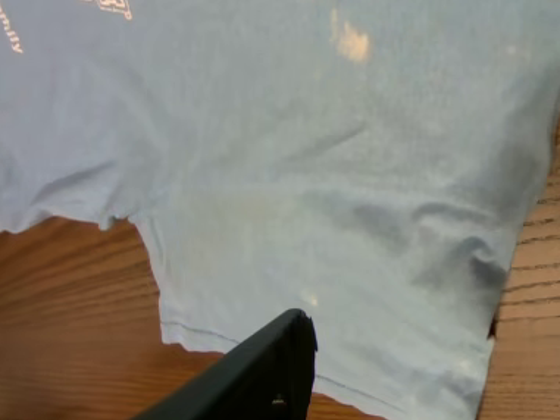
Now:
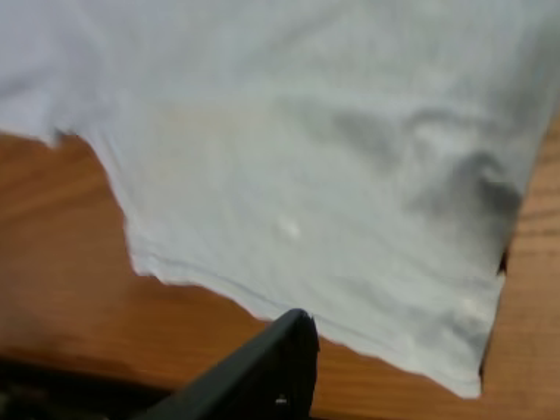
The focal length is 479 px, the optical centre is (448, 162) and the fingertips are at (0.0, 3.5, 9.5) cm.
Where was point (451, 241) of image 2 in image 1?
[449, 311]
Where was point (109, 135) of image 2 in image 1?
[155, 220]
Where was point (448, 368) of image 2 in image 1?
out of view
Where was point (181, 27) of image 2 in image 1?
[230, 134]
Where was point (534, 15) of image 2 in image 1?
[511, 136]
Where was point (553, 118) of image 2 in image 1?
[528, 212]
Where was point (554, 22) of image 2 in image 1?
[526, 142]
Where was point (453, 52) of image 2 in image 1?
[451, 160]
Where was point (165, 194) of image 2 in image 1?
[199, 270]
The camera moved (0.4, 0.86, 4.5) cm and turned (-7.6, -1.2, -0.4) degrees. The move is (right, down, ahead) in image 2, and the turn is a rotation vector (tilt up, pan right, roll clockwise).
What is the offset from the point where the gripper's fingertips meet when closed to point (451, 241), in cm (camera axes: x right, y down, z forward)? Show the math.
Match in image 1: (449, 311)
Lens distortion: small
Without the rotation = (449, 311) rotated by (7.6, 1.2, 0.4) degrees = (458, 244)
Parallax in x = 458 − 451 = 7 px, too small to triangulate
Depth by eye ≈ 19.1 cm
Right of the camera = (x − centre x) × depth / focal length = (451 − 448) × 19.1 / 479 = 0.1 cm
Down from the camera = (y − centre y) × depth / focal length = (241 − 162) × 19.1 / 479 = 3.2 cm
From the fingertips = (right, down, depth) − fingertips = (0.1, 3.2, 19.1) − (0.0, 3.5, 9.5) = (0.1, -0.3, 9.6) cm
If I closed now, would that point be between the fingertips? no
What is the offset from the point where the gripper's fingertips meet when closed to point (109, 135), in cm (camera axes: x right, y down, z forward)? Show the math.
Match in image 1: (155, 220)
Lens distortion: small
Without the rotation = (155, 220) rotated by (7.6, 1.2, 0.4) degrees = (170, 154)
Parallax in x = 170 − 109 = 61 px
Pixels from centre = 170 − 448 = -278 px
Depth = (focal length × move right − pixels from centre × move ahead) / parallax = (479 × 0.4 − (-278) × 4.5) / 61 = (191.6 − (-1251)) / 61 = 1442.6 / 61 = 23.6 cm
Right of the camera ≈ -16.9 cm
Down from the camera ≈ -1.3 cm
From the fingertips = (right, down, depth) − fingertips = (-16.9, -1.3, 23.6) − (0.0, 3.5, 9.5) = (-16.9, -4.8, 14.1) cm
If I closed now, would that point be between the fingertips? no
